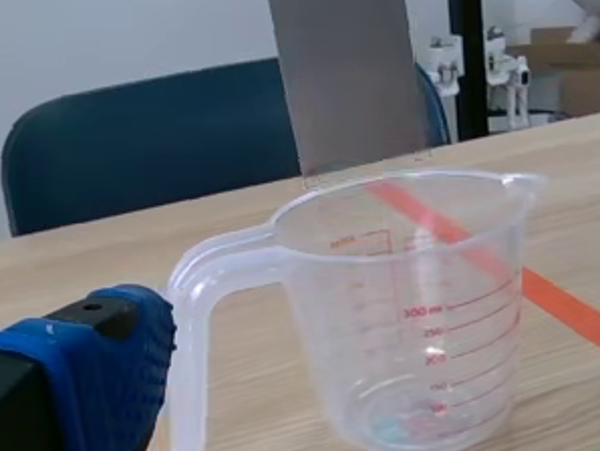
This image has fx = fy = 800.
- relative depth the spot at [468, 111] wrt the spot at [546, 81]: -1.4 feet.
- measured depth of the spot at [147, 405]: 0.4 feet.
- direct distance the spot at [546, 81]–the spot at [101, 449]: 8.2 feet.
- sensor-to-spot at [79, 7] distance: 5.8 feet.
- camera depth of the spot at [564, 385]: 1.0 feet.
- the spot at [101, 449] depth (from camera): 0.4 feet.
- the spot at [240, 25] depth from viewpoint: 6.3 feet.
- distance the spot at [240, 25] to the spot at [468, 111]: 1.9 feet.
